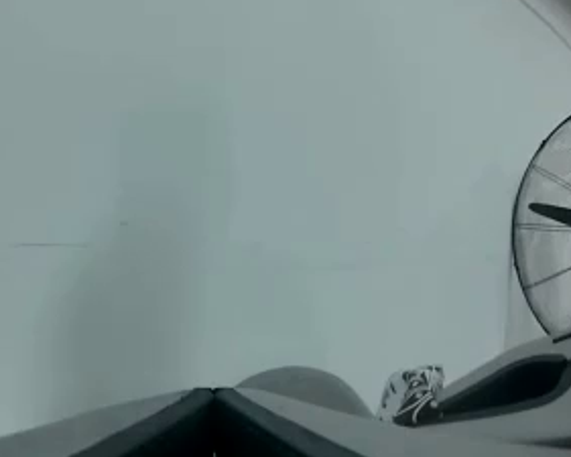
The depth of pixel 133,11 is 48 centimetres.
The depth of pixel 200,80 is 54 centimetres.
The depth of the cushion seen at 413,390 is 17 centimetres.
The depth of pixel 21,13 is 39 centimetres.
The depth of pixel 309,380 is 53 centimetres.
The depth of pixel 454,45 is 89 centimetres.
